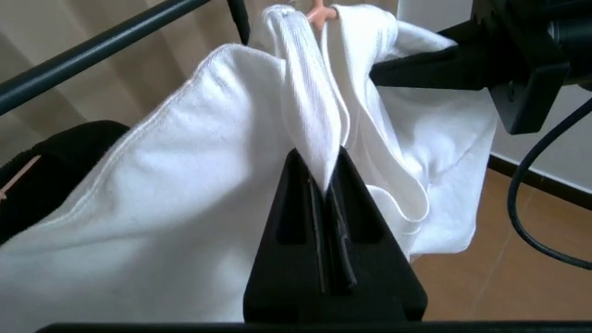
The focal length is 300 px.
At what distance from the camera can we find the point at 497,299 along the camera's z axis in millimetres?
1129

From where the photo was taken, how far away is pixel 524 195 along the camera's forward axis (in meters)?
1.349

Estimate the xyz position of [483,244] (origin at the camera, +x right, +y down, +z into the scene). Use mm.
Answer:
(815, 338, 1270)

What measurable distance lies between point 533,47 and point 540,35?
13mm

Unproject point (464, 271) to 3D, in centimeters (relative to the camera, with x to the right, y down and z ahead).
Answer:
(70.4, 43.4, 121.6)

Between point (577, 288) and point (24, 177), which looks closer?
point (24, 177)

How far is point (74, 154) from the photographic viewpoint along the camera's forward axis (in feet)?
1.431

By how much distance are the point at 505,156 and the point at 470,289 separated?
64.7cm

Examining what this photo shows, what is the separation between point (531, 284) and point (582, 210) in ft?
1.405

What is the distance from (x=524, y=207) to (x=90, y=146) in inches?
63.41

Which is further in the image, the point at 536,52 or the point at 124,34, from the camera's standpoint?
the point at 124,34

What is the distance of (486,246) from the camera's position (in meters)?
1.262

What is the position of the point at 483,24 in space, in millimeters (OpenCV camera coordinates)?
(128, -96, 200)

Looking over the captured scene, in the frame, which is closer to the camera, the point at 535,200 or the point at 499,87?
the point at 499,87

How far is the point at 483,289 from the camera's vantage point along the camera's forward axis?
116.2 cm

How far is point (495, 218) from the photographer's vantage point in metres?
1.326

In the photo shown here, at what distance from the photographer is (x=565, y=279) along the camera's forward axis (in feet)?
3.694

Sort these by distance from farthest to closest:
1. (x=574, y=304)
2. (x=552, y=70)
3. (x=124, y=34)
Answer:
(x=574, y=304), (x=124, y=34), (x=552, y=70)

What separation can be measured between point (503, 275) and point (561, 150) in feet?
1.802

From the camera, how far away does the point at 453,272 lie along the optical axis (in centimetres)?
122.1

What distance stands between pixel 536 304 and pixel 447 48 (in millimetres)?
1346

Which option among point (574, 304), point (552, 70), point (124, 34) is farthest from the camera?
point (574, 304)

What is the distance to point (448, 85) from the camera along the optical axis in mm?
189
